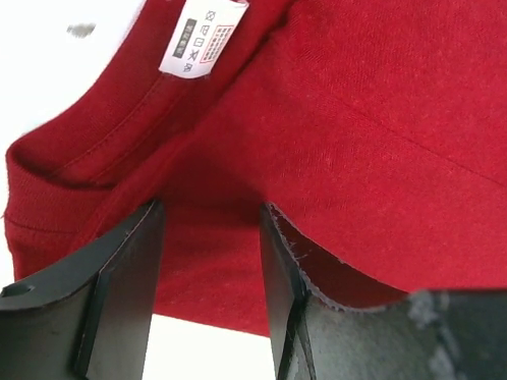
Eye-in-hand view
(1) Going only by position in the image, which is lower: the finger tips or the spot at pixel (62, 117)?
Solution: The finger tips are lower in the image.
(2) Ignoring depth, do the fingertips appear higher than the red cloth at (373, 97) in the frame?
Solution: No.
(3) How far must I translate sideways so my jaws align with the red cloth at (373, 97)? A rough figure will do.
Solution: Estimate: 6 cm right.
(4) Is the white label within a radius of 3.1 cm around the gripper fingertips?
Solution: no
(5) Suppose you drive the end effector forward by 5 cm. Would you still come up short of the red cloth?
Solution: no
